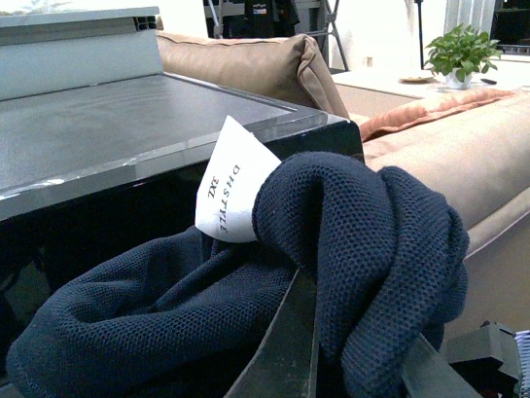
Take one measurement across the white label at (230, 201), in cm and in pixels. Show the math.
Physical size ≈ 3.2 cm
Edge pixels: (219, 238), (252, 134)
Apparent size = √((252 - 219)² + (238 - 134)²) = 109 px
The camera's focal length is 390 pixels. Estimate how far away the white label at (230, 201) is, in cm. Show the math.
Depth = focal length × physical size / apparent size = 390 × 3.2 / 109 = 11.4 cm
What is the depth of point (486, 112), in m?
0.783
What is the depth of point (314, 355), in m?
0.064
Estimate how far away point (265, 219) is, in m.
0.083
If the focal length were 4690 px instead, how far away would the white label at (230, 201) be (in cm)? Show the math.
Depth = focal length × physical size / apparent size = 4690 × 3.2 / 109 = 137.7 cm
